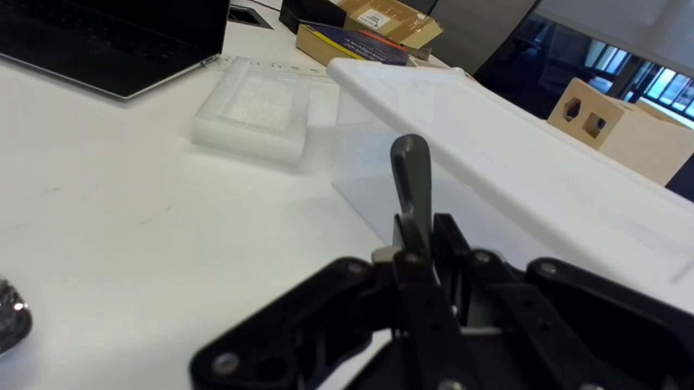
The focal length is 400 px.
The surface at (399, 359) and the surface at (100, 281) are 24 centimeters apart.
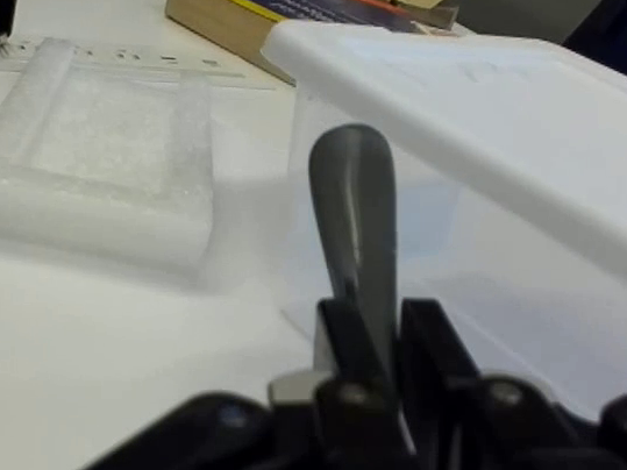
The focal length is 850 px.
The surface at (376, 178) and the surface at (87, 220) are 22 centimeters apart.
